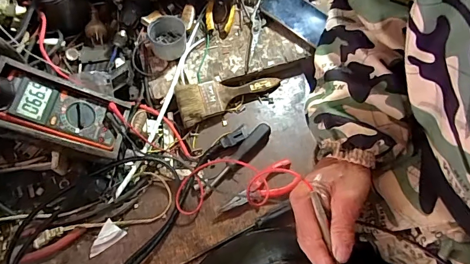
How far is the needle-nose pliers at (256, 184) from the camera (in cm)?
61.6
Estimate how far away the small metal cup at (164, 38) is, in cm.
68.6
